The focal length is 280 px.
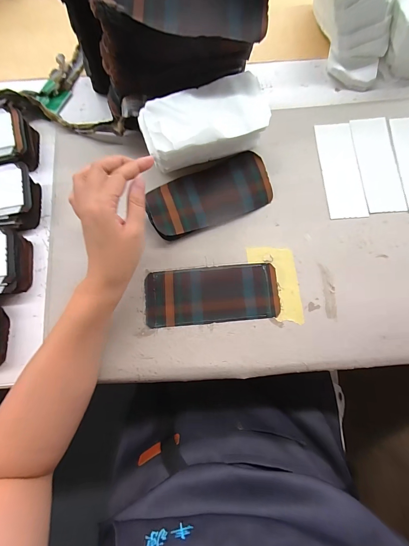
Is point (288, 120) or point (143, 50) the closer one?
point (143, 50)

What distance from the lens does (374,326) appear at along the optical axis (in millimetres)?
339

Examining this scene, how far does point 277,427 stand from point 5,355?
14.34 inches

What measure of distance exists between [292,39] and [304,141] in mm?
193

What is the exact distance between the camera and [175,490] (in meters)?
0.298

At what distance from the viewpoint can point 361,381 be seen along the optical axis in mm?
683

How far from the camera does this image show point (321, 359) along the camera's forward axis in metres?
0.335

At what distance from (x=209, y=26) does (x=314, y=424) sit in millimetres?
537

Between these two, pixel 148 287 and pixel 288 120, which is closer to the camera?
pixel 148 287

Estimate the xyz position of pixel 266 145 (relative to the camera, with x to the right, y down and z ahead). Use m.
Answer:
(0.088, -0.182, 0.399)

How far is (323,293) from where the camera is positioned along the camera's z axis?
13.91 inches

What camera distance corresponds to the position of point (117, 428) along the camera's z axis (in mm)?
471

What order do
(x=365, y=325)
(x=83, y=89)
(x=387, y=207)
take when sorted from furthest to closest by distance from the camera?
(x=83, y=89)
(x=387, y=207)
(x=365, y=325)

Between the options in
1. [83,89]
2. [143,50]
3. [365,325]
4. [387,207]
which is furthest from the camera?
[83,89]

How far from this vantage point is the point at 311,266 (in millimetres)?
364

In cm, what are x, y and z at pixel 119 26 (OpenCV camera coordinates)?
(-8.6, -24.8, 28.3)

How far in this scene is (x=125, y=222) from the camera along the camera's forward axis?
0.291m

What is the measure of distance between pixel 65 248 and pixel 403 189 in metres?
0.467

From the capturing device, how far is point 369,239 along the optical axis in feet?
1.210

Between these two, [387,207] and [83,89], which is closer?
[387,207]

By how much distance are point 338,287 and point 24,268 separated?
39.4 centimetres

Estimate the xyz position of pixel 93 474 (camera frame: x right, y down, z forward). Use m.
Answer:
(-0.168, 0.304, 0.424)

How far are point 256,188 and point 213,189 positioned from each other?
0.193 feet
